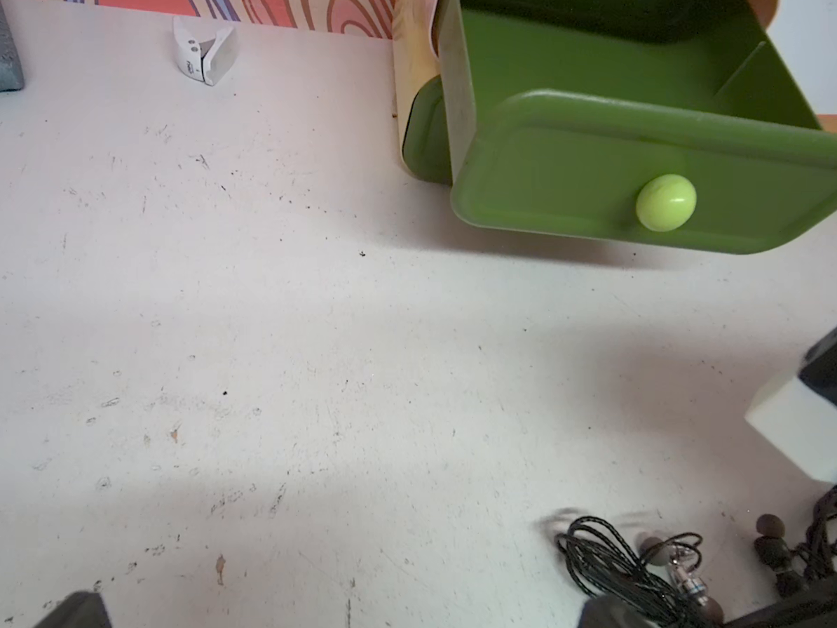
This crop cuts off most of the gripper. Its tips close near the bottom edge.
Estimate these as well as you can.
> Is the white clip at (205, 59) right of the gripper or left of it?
left
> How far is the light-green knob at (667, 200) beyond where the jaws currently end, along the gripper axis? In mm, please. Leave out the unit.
159
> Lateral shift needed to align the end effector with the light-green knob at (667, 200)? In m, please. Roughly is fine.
0.14 right
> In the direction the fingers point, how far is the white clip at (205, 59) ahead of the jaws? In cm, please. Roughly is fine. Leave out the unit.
37
